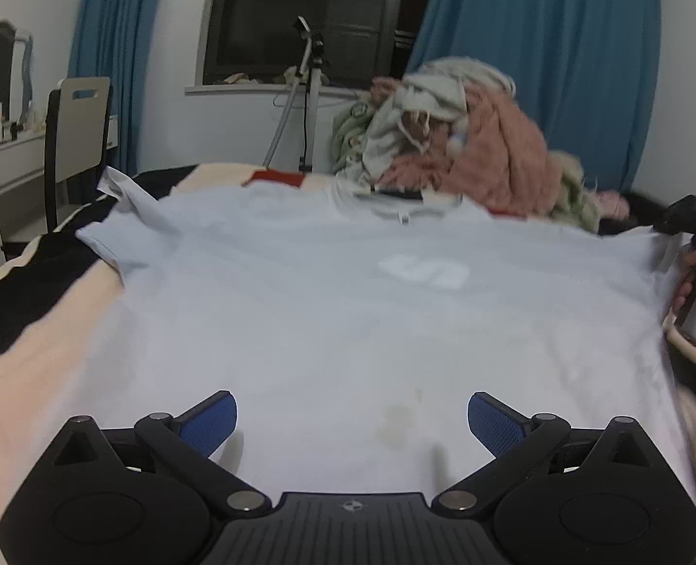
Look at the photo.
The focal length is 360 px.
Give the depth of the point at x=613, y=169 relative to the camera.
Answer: Maybe 156.9 cm.
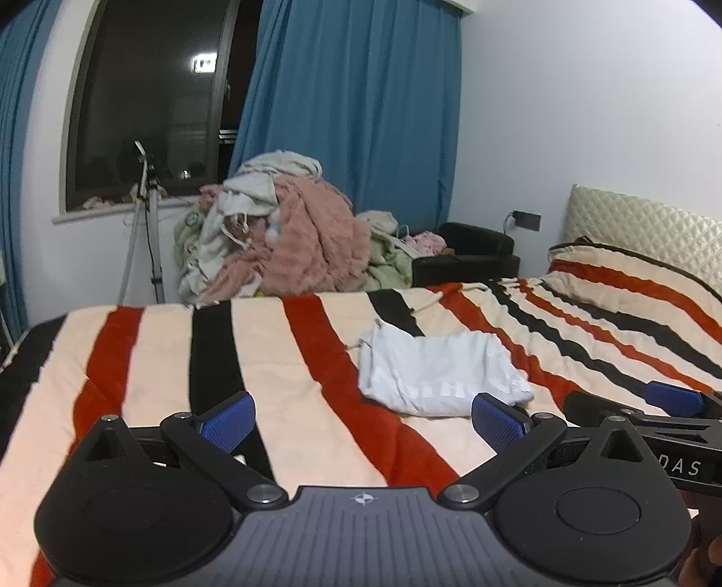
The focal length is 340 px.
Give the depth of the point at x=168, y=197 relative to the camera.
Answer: Maybe 146.9 cm.
